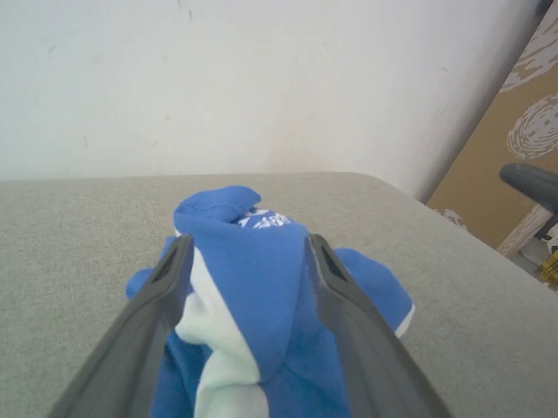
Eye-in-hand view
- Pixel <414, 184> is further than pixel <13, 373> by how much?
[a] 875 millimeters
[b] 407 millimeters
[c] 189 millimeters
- [a]
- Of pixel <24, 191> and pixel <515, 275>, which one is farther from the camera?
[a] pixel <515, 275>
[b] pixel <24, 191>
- [a]
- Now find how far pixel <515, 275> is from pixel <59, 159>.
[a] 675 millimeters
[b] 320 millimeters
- [a]
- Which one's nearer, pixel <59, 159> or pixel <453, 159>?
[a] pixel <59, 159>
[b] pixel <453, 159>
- [a]
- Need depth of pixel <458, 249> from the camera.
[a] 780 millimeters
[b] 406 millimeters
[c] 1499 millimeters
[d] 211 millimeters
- [b]
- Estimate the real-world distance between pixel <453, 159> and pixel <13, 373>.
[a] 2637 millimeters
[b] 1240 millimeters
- [b]
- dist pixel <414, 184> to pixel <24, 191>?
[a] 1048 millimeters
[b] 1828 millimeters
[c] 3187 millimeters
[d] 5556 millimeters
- [a]
